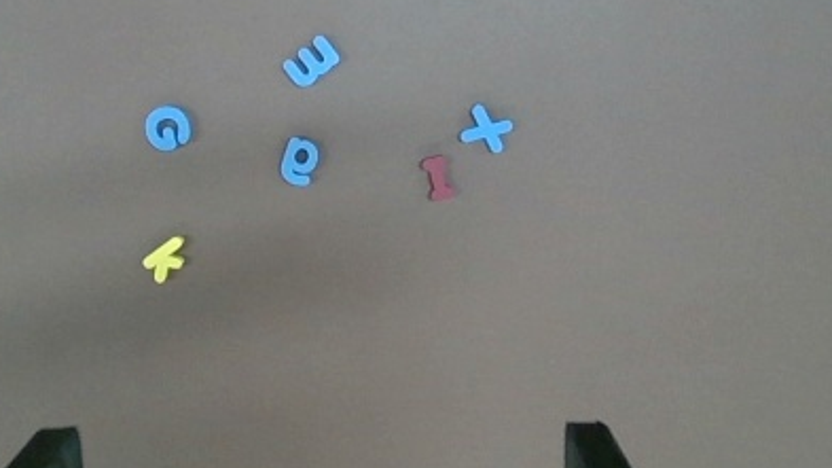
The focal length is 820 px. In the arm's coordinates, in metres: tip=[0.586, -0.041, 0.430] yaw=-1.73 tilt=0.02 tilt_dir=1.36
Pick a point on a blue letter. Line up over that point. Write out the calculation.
Blue letter: at (312, 66)
Spot straight below the gripper: (372, 152)
Error right in the picture ≈ -0.042 m
Error up in the picture ≈ 0.063 m
Picture right, in the arm's axes = (cos(yaw), sin(yaw)) = (cos(-1.73), sin(-1.73)) = (-0.159, -0.987)
Picture up, in the arm's axes = (-sin(yaw), cos(yaw)) = (0.987, -0.159)
Move = error right * picture right + error up * picture up = -0.042 * (-0.159, -0.987) + 0.063 * (0.987, -0.159) = (0.069, 0.031) m
Target = tip + move = (0.586, -0.041) + (0.069, 0.031) = (0.655, -0.010) m
Length of the move = sqrt(0.069^2 + 0.031^2) = 0.076 m
Lined up to begin with (within 0.02 m)? 0.076 >= 0.02, so no
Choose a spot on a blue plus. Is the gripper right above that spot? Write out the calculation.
Blue plus: at (490, 130)
Spot straight below the gripper: (372, 152)
Error right in the picture ≈ 0.085 m
Error up in the picture ≈ 0.016 m
Picture right, in the arm's axes = (cos(yaw), sin(yaw)) = (cos(-1.73), sin(-1.73)) = (-0.159, -0.987)
Picture up, in the arm's axes = (-sin(yaw), cos(yaw)) = (0.987, -0.159)
Move = error right * picture right + error up * picture up = 0.085 * (-0.159, -0.987) + 0.016 * (0.987, -0.159) = (0.002, -0.086) m
Target = tip + move = (0.586, -0.041) + (0.002, -0.086) = (0.588, -0.127) m
Length of the move = sqrt(0.002^2 + (-0.086)^2) = 0.086 m
Lined up (within 0.02 m)? 0.086 >= 0.02, so no
